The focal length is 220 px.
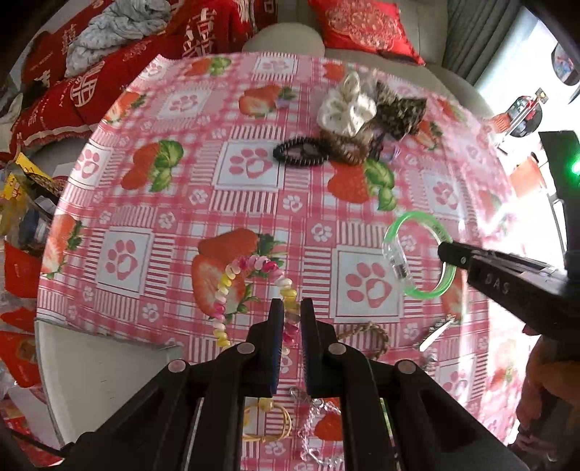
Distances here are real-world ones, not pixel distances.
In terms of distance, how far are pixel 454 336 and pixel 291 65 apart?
49.0cm

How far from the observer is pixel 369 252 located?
21.4cm

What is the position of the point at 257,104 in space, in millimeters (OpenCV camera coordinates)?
(-49, -200, 266)

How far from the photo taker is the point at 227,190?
22.1 centimetres

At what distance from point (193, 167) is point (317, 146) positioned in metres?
0.14

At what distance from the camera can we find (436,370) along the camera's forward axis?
0.593ft

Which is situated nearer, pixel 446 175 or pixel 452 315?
pixel 452 315

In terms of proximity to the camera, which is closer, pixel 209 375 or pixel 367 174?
pixel 209 375

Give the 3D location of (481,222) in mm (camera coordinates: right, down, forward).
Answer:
(280, -36, 242)

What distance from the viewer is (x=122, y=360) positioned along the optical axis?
152 mm

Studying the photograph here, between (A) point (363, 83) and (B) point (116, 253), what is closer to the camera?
(B) point (116, 253)

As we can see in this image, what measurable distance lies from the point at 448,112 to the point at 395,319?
0.45 m

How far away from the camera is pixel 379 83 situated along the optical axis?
22.9 cm

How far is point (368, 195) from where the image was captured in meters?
0.23

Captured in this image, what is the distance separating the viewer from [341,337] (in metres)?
0.18

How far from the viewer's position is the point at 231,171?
0.23 m

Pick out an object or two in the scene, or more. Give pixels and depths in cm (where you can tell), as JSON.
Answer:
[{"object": "strawberry tablecloth", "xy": [181, 203], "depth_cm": 21.3}, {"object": "yellow bracelet", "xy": [268, 420]}, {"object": "pastel coiled bead bracelet", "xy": [232, 275]}, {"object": "chain", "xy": [312, 420]}, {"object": "braided bracelet", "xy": [370, 332]}]

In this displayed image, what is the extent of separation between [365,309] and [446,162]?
0.876ft
